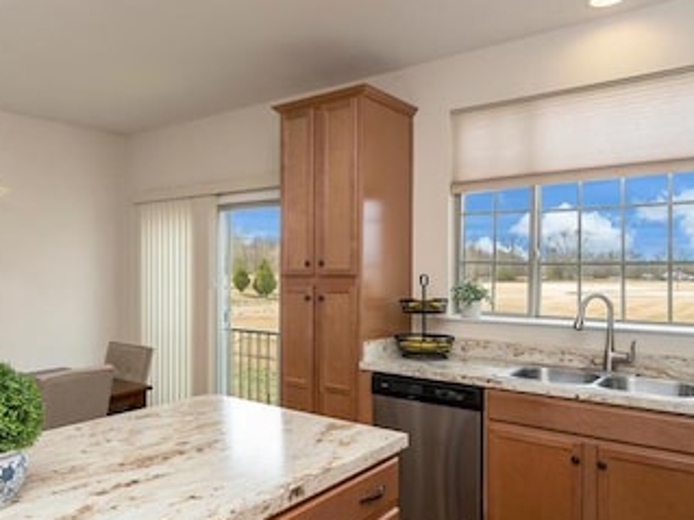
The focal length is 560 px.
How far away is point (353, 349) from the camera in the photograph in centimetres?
321

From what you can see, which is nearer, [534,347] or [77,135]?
[534,347]

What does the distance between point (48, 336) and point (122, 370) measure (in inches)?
60.0

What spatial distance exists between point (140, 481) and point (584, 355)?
8.39 ft

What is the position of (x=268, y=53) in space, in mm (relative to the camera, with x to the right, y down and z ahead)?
(-498, -1220, 3404)

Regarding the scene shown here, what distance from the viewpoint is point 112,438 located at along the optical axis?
5.16ft

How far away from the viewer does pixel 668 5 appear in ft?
10.1

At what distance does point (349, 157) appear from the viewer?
326cm

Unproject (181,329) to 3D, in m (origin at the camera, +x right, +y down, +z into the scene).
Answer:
(-1.50, 0.63, 4.79)

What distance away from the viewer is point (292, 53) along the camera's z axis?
3426mm

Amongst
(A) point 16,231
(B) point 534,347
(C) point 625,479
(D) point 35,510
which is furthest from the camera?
(A) point 16,231

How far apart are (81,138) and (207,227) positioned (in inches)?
59.0

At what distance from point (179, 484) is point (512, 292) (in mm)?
2679

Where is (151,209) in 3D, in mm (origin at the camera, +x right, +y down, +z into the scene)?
(-1847, -457, 5032)

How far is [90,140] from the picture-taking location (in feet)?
16.3

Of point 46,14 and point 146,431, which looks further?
point 46,14

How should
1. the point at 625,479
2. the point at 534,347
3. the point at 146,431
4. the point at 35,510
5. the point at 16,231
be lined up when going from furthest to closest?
the point at 16,231, the point at 534,347, the point at 625,479, the point at 146,431, the point at 35,510

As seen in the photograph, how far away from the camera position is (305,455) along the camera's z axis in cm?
150

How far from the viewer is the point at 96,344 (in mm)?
4944

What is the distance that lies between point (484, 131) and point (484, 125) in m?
0.04

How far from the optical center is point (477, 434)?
9.30ft

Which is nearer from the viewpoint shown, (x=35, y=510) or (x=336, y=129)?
(x=35, y=510)

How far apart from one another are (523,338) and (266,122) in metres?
2.42
